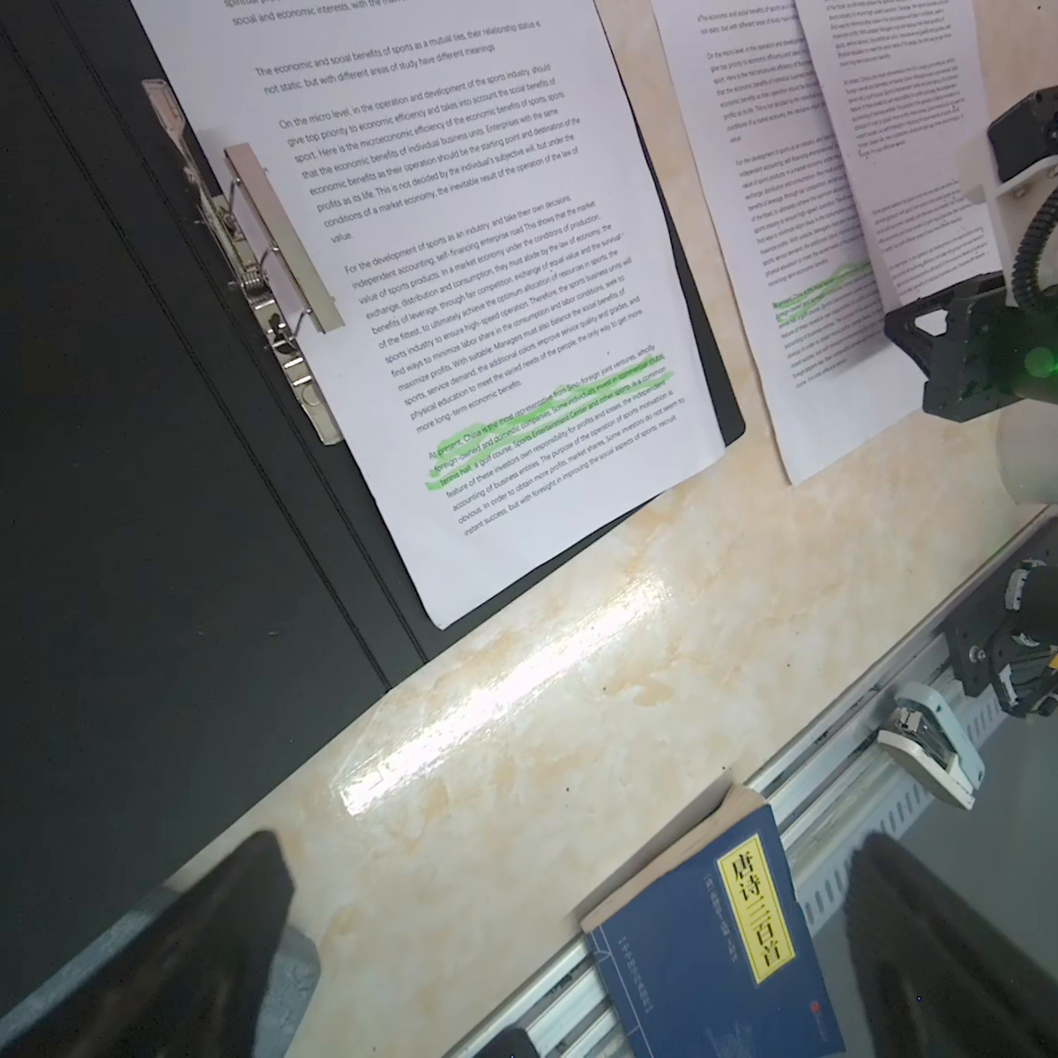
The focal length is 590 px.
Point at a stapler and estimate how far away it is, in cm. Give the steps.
Pixel: (924, 736)
Edges: (909, 773), (959, 721)
Size in pixels = sqrt((959 - 909)**2 + (773 - 721)**2) = 72 px
True size ~ 5.3 cm
Distance = focal length * true size / size in pixels = 590 * 5.3 / 72 = 43.4 cm
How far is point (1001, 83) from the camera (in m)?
0.495
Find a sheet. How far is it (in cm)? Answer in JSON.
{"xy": [436, 126], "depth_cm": 27.8}
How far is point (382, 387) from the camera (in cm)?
26.9
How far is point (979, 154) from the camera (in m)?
0.314
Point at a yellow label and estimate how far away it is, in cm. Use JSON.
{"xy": [748, 875], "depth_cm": 35.7}
